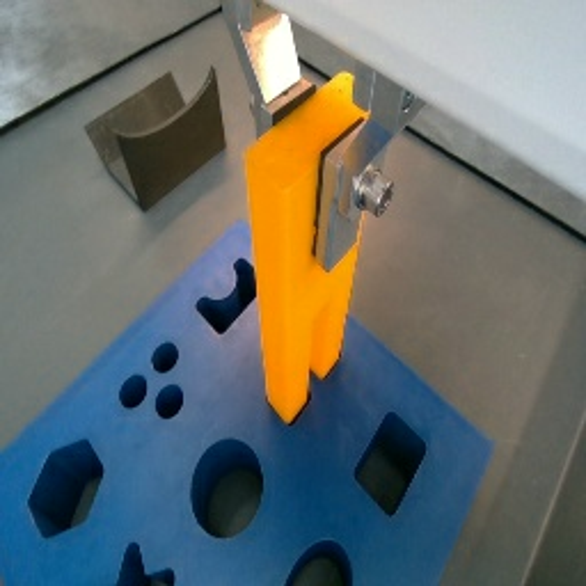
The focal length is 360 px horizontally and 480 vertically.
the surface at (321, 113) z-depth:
12.7 centimetres
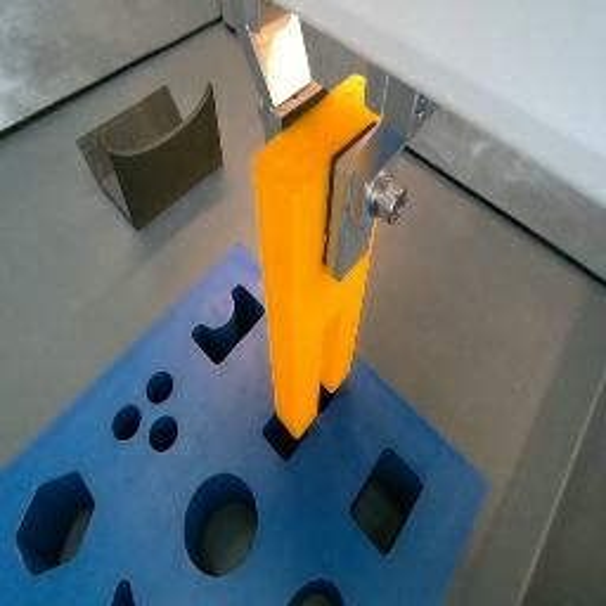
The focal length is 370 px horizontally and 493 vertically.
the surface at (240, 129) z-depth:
47.6 centimetres
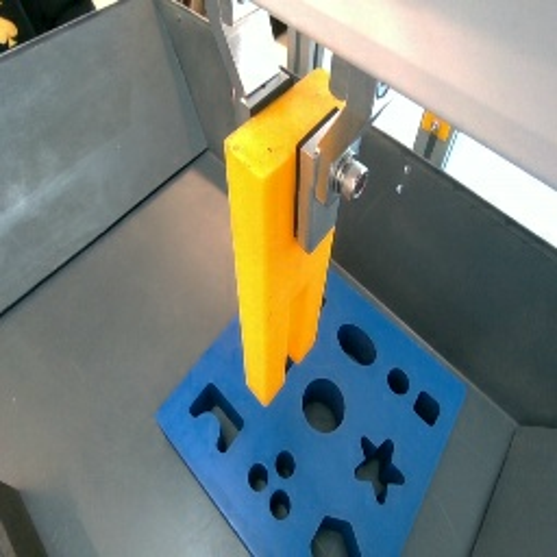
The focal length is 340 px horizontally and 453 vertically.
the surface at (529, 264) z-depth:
32.6 centimetres
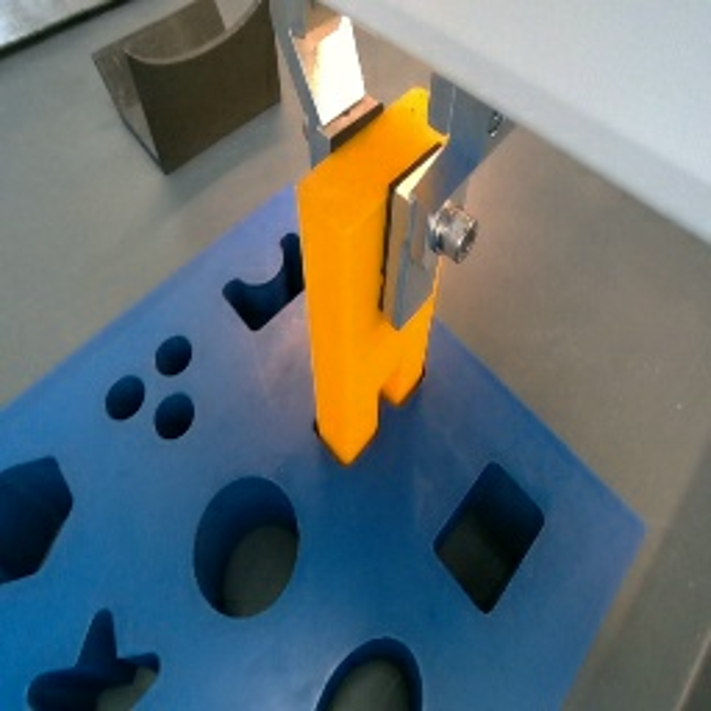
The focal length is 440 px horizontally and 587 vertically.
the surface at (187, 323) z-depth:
22.4 centimetres
